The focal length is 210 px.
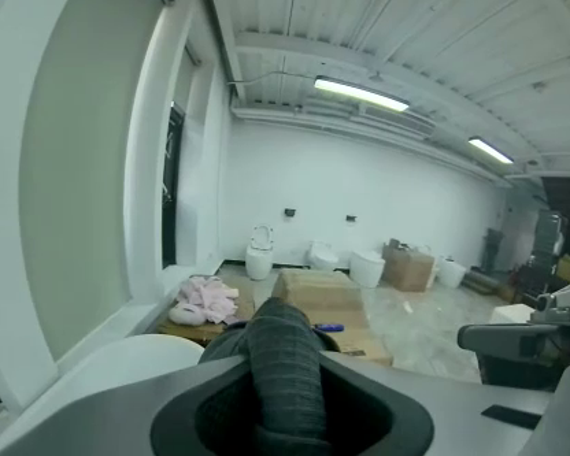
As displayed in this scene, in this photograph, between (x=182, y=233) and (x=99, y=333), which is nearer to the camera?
(x=99, y=333)

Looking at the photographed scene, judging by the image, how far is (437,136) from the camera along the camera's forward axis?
10.363ft

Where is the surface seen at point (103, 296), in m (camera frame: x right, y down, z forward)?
(-1.053, 0.371, 0.926)

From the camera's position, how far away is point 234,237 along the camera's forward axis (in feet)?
11.66

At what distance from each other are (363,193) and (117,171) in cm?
357.1

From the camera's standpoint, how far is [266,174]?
3.48 metres

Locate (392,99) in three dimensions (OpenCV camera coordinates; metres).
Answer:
(1.265, -1.558, 2.145)

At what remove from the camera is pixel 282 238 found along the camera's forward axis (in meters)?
3.64

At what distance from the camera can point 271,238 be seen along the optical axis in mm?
3337

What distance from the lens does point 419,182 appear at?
3.68 m

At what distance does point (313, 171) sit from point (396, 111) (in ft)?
5.43

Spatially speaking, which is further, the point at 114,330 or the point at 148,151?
the point at 148,151

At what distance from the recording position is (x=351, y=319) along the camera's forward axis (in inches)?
48.68

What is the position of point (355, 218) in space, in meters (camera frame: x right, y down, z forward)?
(1.283, -0.189, 3.687)

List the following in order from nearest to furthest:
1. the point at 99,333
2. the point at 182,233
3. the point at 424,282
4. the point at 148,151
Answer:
the point at 99,333 < the point at 148,151 < the point at 182,233 < the point at 424,282

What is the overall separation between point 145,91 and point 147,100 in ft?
0.23

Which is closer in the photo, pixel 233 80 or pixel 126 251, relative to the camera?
pixel 126 251

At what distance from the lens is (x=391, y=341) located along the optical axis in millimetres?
1741

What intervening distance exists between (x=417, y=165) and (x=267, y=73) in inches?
123.15

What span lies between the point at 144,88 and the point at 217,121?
4.415 ft

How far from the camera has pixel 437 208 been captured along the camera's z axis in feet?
12.35

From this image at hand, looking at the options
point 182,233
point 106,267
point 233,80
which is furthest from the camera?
point 233,80

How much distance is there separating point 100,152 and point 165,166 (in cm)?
104.6
